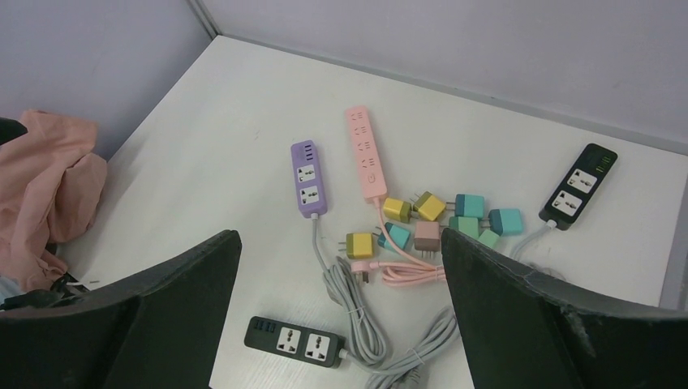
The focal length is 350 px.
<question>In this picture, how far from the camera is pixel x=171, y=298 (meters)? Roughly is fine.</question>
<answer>The z-distance from the camera to pixel x=171, y=298 is 0.09 m.</answer>
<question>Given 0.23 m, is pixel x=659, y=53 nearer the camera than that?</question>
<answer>no</answer>
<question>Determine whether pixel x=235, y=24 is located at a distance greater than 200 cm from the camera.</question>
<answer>no</answer>
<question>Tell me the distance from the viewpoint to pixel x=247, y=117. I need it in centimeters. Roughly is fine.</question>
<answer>The estimated depth of pixel x=247, y=117 from the camera is 83 cm.</answer>
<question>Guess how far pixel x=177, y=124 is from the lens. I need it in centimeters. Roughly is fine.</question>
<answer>The estimated depth of pixel x=177, y=124 from the camera is 87 cm.</answer>
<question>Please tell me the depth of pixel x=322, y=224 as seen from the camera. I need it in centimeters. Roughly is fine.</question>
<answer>The estimated depth of pixel x=322, y=224 from the camera is 66 cm.</answer>
